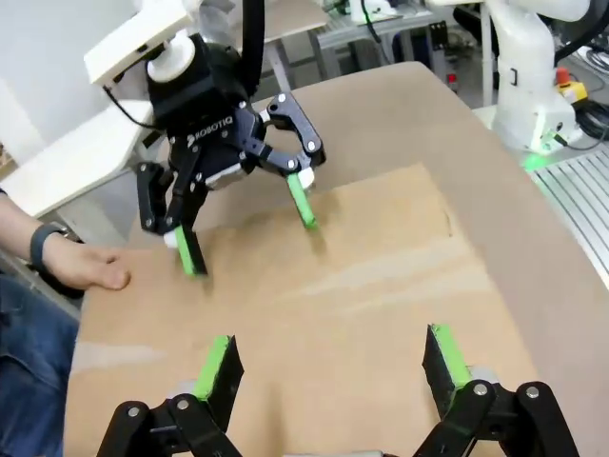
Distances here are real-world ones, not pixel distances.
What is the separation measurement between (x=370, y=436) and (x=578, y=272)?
0.925 feet

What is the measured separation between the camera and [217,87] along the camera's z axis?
0.716ft

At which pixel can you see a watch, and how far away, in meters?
(38, 248), 0.308 meters

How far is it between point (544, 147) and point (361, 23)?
1.132 m

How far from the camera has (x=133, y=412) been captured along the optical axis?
0.318 feet

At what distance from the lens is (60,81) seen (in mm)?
1335

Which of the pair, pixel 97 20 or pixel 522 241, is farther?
pixel 97 20

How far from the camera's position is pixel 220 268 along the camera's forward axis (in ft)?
0.915

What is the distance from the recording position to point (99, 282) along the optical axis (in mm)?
299

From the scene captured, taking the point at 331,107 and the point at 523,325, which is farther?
the point at 331,107

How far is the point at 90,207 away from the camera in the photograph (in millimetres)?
1498

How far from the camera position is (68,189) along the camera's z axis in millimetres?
772

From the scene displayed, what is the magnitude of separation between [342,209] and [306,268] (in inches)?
2.45

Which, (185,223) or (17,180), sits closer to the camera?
(185,223)

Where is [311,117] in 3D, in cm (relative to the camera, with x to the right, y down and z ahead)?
(1.3, -21.0, 60.3)

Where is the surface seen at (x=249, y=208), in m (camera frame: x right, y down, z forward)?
(-0.077, -0.036, 0.481)

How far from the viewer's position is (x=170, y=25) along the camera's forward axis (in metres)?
0.164

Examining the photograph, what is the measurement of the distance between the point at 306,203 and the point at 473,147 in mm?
332
